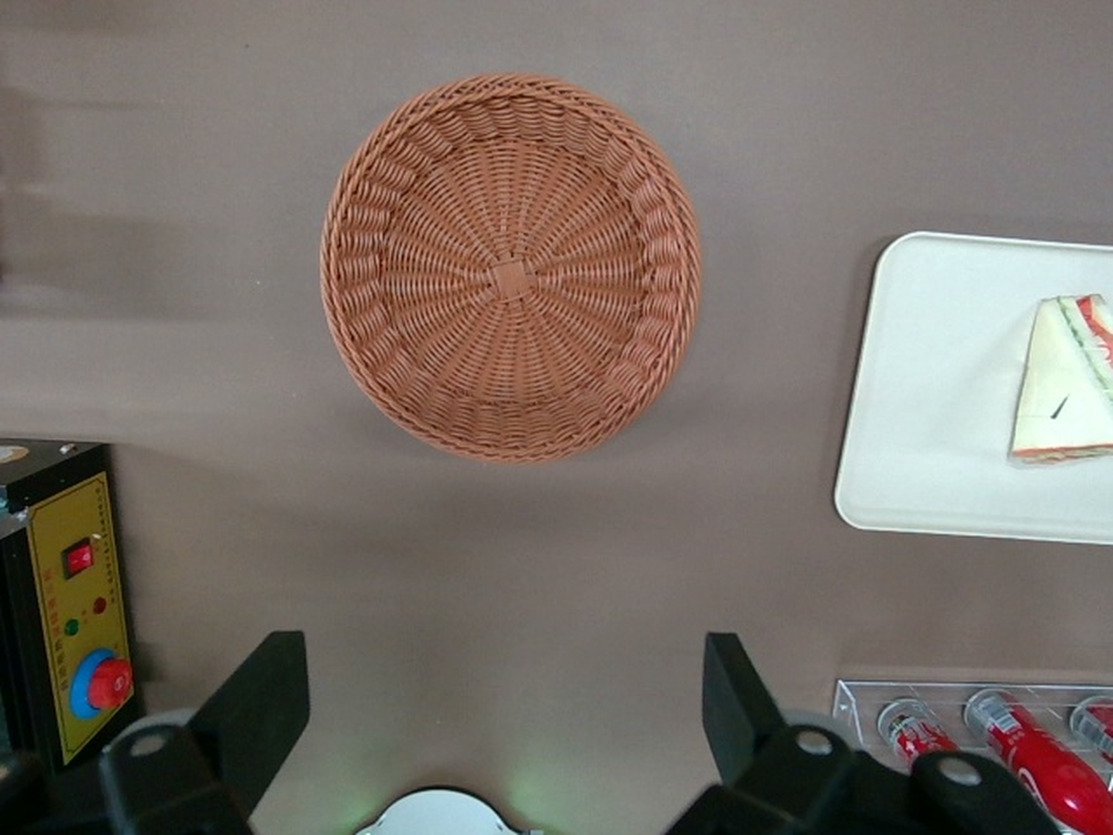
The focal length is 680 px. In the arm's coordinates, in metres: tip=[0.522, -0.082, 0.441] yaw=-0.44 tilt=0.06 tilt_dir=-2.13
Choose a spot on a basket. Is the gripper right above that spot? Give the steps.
Basket: pixel (512, 267)
Going straight down, the gripper lands at: (547, 377)
Gap right in the picture: about -0.028 m
Gap up in the picture: about 0.093 m
Picture right, in the arm's axes = (cos(yaw), sin(yaw)) = (cos(-0.44), sin(-0.44)) = (0.905, -0.426)
Picture up, in the arm's axes = (-sin(yaw), cos(yaw)) = (0.426, 0.905)
Move = gap right * picture right + gap up * picture up = -0.028 * (0.905, -0.426) + 0.093 * (0.426, 0.905) = (0.014, 0.096) m
Goal = tip + move = (0.522, -0.082) + (0.014, 0.096) = (0.536, 0.014) m
Length of the move = sqrt(0.014^2 + 0.096^2) = 0.097 m
Lined up (within 0.02 m)? 0.097 >= 0.02, so no
